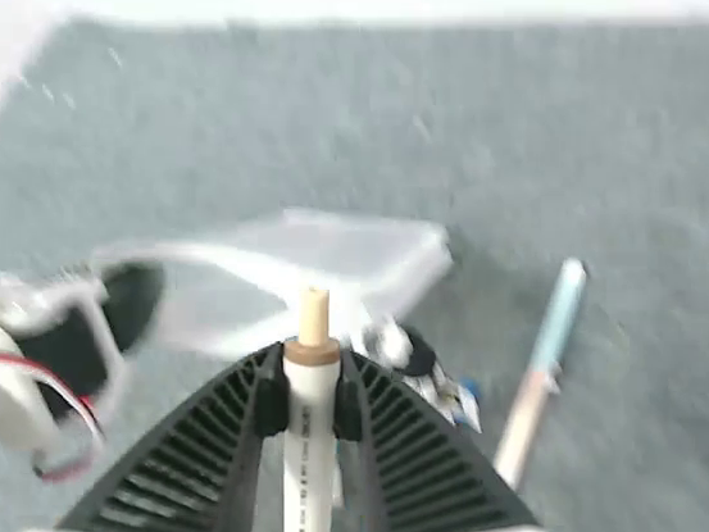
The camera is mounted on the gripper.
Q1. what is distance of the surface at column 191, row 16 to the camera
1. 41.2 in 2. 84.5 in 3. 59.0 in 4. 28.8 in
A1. 4. 28.8 in

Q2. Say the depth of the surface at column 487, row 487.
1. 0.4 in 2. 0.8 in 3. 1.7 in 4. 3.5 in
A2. 4. 3.5 in

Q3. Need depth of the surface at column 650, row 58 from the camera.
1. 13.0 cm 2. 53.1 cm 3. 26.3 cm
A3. 2. 53.1 cm

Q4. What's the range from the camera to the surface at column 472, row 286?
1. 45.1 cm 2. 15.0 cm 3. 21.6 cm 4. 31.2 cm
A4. 1. 45.1 cm

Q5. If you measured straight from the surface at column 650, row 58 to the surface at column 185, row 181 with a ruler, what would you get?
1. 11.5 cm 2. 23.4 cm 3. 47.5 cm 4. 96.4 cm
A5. 3. 47.5 cm

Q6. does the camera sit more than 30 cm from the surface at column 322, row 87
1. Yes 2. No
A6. 1. Yes

